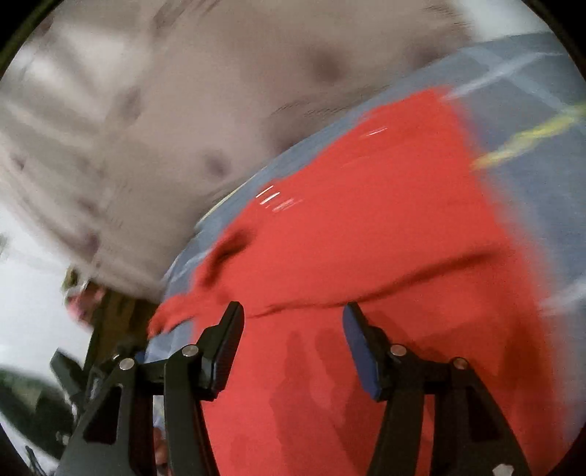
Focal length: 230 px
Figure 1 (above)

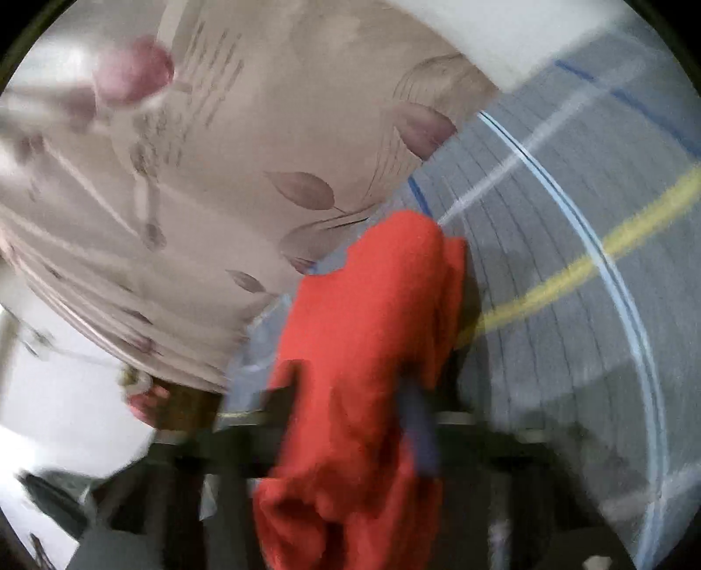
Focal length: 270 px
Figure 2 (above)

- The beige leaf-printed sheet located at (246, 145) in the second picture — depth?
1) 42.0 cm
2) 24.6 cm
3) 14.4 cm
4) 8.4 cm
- 2
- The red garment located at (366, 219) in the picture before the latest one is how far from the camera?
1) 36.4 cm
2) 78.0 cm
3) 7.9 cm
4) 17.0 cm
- 4
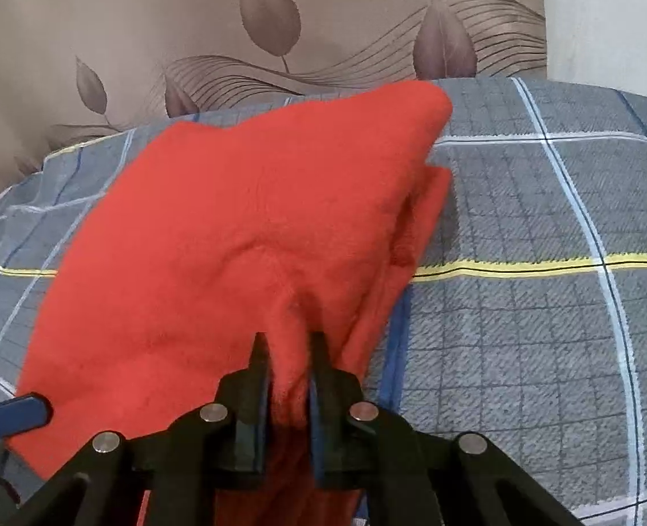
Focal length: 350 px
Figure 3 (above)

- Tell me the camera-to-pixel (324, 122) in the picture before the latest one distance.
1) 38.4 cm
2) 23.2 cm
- 2
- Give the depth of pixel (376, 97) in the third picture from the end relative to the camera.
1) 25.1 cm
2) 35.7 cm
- 1
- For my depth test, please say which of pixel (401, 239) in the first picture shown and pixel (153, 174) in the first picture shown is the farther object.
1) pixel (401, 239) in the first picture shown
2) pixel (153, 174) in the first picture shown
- 2
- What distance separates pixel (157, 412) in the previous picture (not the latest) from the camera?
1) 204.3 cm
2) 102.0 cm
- 2
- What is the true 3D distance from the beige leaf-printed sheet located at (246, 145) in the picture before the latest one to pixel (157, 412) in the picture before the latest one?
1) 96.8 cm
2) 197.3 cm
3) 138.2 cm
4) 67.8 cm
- 3
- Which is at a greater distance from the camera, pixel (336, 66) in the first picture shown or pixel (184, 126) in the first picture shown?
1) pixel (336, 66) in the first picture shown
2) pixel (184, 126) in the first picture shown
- 2
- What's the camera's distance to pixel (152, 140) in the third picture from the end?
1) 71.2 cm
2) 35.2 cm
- 2
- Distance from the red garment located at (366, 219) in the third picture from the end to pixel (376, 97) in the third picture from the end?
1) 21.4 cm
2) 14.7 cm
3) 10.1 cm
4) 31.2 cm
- 1
